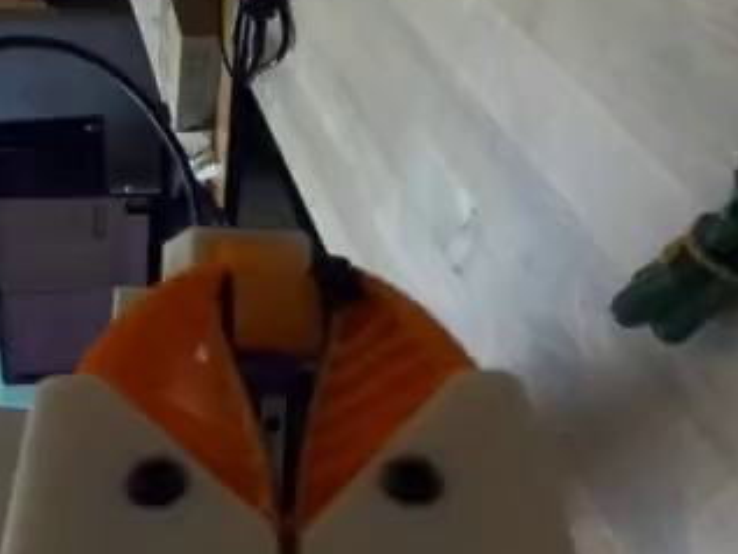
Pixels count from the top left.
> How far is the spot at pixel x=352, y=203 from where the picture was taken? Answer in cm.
About 59.0cm from the camera.
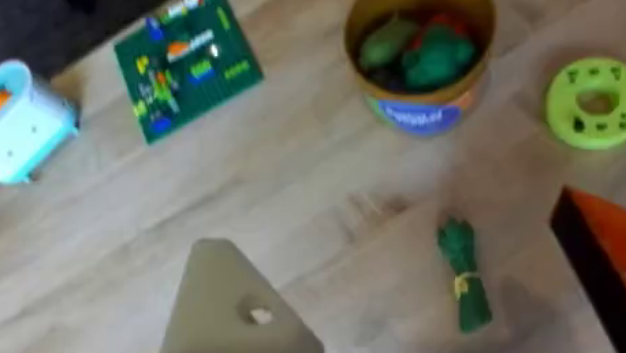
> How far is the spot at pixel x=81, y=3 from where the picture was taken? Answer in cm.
About 200.5cm from the camera.
